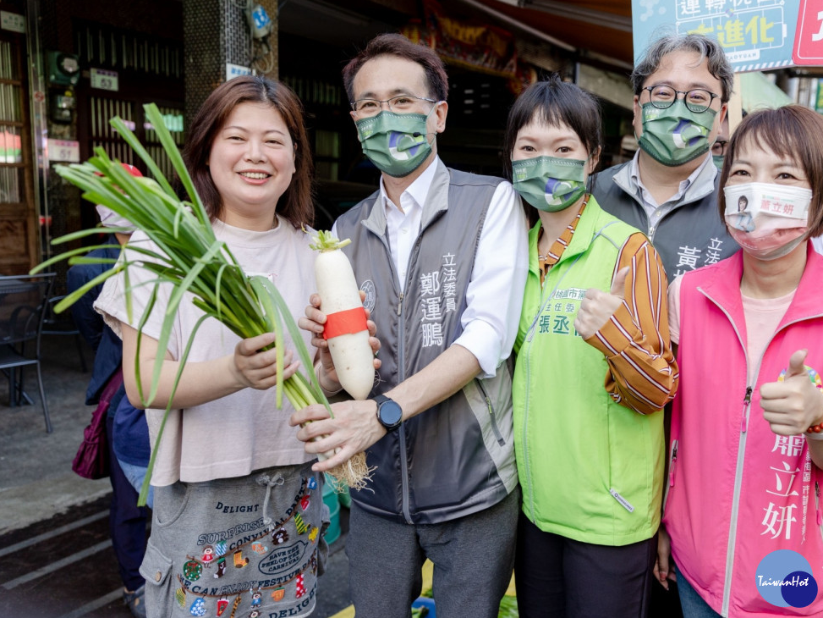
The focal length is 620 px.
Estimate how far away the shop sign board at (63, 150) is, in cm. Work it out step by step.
Endpoints: (47, 149), (79, 149)
True size ≈ 35.1 cm
Size in pixels = 79 - 47 = 32 px
Distance from the camera = focal length * true size / size in pixels = 620 * 35.1 / 32 = 680.1 cm
